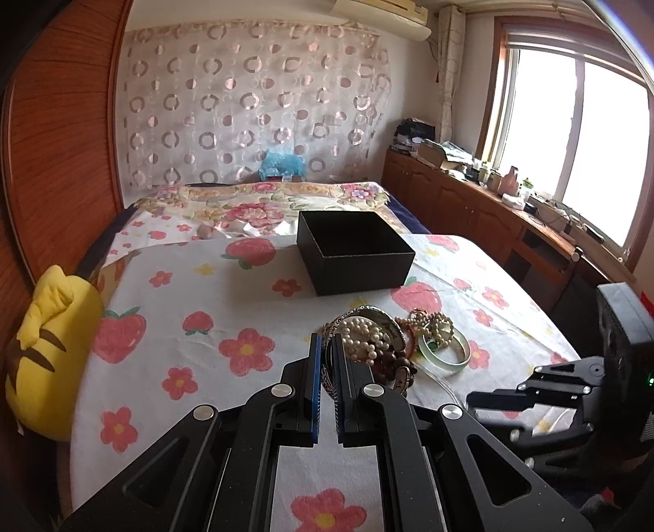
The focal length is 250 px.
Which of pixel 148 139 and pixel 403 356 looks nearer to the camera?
pixel 403 356

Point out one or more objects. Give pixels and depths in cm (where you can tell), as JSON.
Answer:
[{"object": "wooden cabinet", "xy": [482, 213], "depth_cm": 129.0}, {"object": "yellow plush", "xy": [45, 352]}, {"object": "open black box", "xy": [354, 250]}, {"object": "pearl necklace", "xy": [366, 342]}, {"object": "flowered white cloth", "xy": [213, 311], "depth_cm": 25.9}]

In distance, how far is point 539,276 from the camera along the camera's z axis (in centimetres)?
121.8

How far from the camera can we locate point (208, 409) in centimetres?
6.7

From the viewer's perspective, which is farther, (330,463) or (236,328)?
(236,328)

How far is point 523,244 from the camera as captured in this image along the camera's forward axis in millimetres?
1042

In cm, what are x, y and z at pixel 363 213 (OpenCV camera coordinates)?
(6.0, -10.4, 39.0)

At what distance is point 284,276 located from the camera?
12.79 inches

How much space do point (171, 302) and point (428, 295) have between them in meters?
0.337

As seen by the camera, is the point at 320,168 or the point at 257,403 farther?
the point at 320,168

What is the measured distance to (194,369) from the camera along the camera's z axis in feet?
0.653

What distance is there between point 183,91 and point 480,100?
235.8cm

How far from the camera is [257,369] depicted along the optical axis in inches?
8.39

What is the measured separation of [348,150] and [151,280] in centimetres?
210.9

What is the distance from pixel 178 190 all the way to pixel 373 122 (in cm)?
169.6

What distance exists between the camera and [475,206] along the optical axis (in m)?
1.337

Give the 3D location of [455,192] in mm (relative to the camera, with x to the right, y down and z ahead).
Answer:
(875, -583, 1476)

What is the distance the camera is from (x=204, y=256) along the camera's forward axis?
0.337 meters
